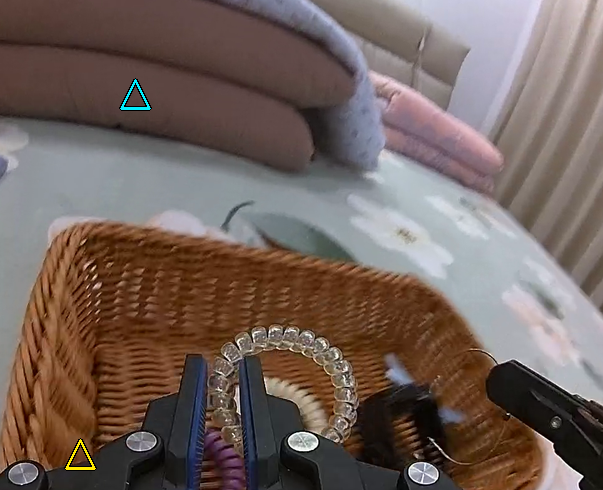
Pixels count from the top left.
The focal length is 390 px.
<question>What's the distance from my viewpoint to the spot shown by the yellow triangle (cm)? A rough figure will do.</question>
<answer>12</answer>
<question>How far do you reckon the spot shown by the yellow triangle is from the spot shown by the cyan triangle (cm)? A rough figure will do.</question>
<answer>46</answer>
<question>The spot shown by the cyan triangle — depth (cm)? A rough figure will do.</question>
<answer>45</answer>
